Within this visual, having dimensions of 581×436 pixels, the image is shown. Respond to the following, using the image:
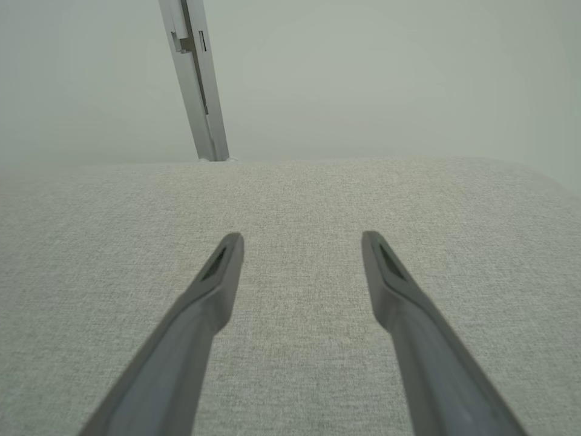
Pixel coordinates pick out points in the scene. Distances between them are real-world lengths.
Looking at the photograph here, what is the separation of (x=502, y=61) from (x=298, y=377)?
693 mm

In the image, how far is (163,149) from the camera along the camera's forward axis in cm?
71.1

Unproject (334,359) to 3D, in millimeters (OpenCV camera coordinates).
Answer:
(26, 82, 173)

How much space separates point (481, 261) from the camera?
0.759 ft

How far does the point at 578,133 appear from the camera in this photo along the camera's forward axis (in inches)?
25.15

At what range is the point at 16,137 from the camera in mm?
708

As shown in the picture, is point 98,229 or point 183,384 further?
point 98,229

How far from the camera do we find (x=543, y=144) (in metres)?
0.658

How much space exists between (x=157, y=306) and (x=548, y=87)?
795 mm

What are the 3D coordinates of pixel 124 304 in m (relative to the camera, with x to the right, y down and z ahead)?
(-0.115, 0.060, 0.207)

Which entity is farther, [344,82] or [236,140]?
[236,140]

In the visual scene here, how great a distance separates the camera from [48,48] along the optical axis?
0.589 meters

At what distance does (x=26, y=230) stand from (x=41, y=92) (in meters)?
0.550

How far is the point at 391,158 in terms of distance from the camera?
0.409 m

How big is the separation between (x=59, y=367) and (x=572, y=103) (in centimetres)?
90.9

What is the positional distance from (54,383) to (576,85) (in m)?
0.906

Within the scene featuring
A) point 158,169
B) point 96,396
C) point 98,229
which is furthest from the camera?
point 158,169

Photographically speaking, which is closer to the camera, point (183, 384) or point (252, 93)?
point (183, 384)

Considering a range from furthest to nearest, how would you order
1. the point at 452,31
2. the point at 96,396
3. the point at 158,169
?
the point at 452,31 → the point at 158,169 → the point at 96,396

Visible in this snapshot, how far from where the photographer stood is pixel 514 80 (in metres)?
0.586

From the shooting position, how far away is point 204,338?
75 mm

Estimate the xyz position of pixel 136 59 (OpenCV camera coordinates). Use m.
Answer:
(-0.311, -0.321, 0.598)

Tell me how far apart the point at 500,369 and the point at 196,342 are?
0.178 metres
